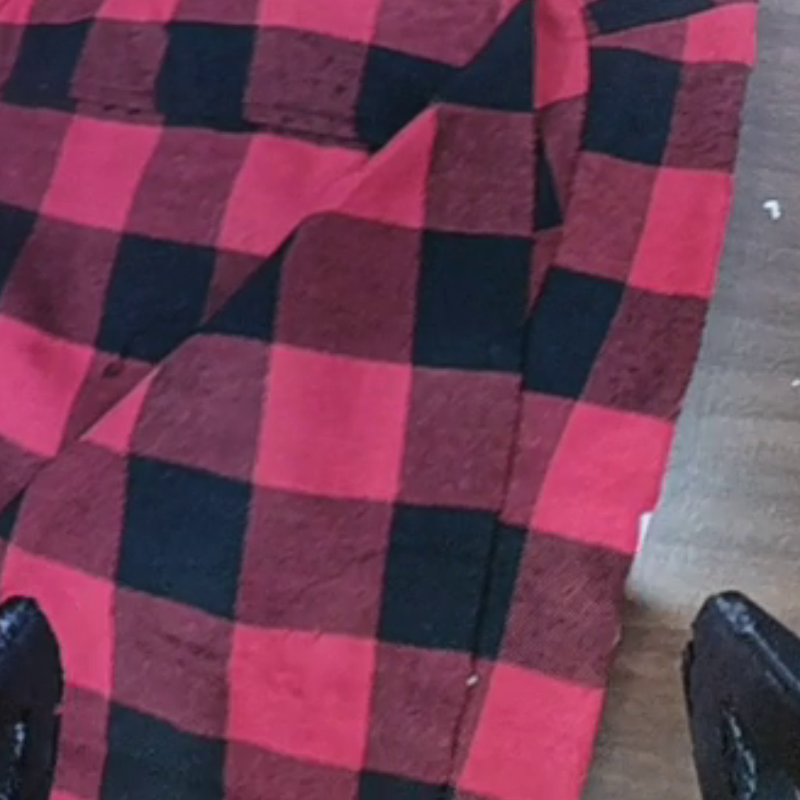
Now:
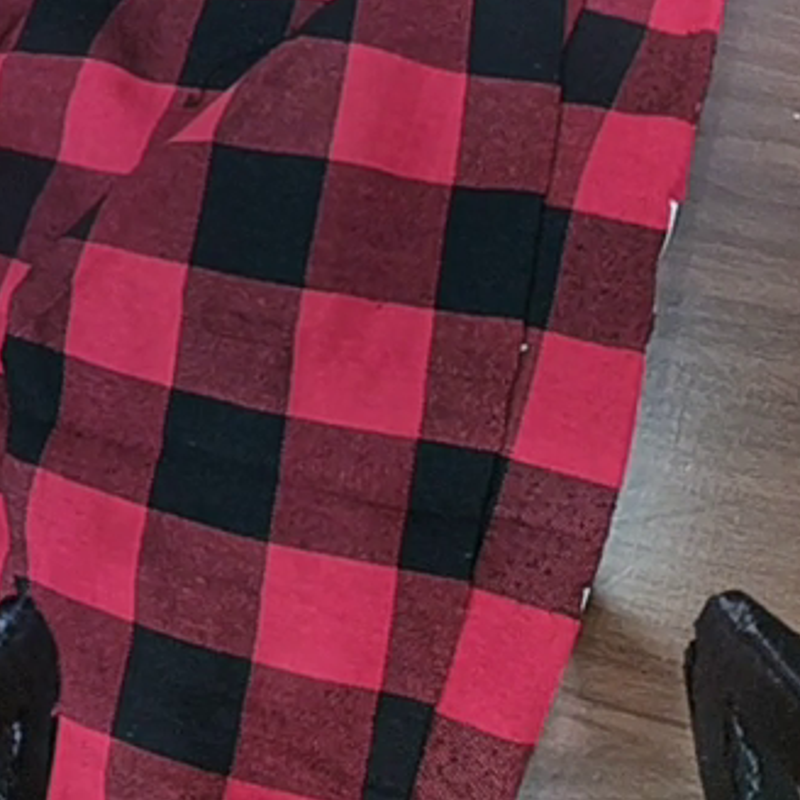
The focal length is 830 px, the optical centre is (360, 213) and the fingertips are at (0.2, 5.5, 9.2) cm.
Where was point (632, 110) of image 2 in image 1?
[604, 402]
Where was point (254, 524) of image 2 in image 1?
out of view
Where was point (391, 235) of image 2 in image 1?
[326, 564]
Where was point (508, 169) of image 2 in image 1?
[458, 482]
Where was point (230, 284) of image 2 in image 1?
[159, 606]
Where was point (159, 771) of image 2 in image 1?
out of view
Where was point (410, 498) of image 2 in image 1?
out of view
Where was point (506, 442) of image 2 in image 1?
[452, 773]
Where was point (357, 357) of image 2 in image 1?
[295, 687]
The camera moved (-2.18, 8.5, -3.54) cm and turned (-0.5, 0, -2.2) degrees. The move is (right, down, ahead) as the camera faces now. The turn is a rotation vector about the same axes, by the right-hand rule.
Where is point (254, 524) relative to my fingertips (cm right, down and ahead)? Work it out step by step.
In image 1: out of view, so can't triangulate
Estimated depth ~ 22.8 cm
Right of the camera ~ -3.1 cm
Down from the camera ~ 9.0 cm
From the fingertips = (right, down, depth) - fingertips = (-3.1, 9.0, 22.8) - (0.2, 5.5, 9.2) = (-3.3, 3.5, 13.6) cm
Would closing now pinch that exact spot? no
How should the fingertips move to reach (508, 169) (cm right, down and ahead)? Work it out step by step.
In image 1: (458, 482)
Lens distortion: small
Corrected for the turn = (458, 482) rotated by (0.5, 0, 2.2) degrees = (447, 478)
Disparity in y = 478 - 169 = 309 px
Pixels from centre = 478 - 213 = 265 px
Depth = (focal length * move down - pixels from centre * move ahead) / disparity = (830 * 8.5 - 265 * (-3.54)) / 309 = (7055 - (-938.1)) / 309 = 7993.1 / 309 = 25.9 cm
Right of the camera = (x - centre x) * depth / focal length = (508 - 360) * 25.9 / 830 = 4.6 cm
Down from the camera = (y - centre y) * depth / focal length = (169 - 213) * 25.9 / 830 = -1.4 cm
From the fingertips = (right, down, depth) - fingertips = (4.6, -1.4, 25.9) - (0.2, 5.5, 9.2) = (4.4, -6.9, 16.7) cm
Would closing now pinch that exact spot? no
